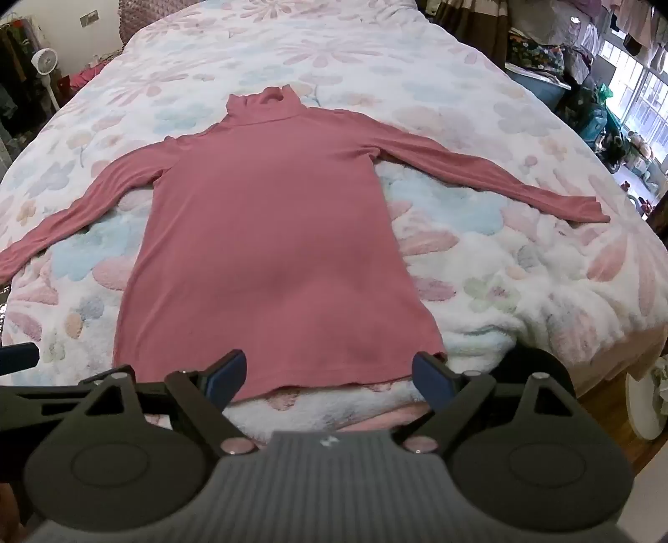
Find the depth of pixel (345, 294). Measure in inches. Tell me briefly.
The z-distance from the camera to pixel (345, 294) is 12.4 in.
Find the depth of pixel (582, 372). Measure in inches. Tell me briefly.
The z-distance from the camera to pixel (582, 372) is 11.4 in.
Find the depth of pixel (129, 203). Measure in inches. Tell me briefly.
The z-distance from the camera to pixel (129, 203) is 16.0 in.
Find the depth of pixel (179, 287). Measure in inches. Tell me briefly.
The z-distance from the camera to pixel (179, 287) is 12.2 in.
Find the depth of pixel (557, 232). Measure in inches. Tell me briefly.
The z-distance from the camera to pixel (557, 232) is 15.0 in.
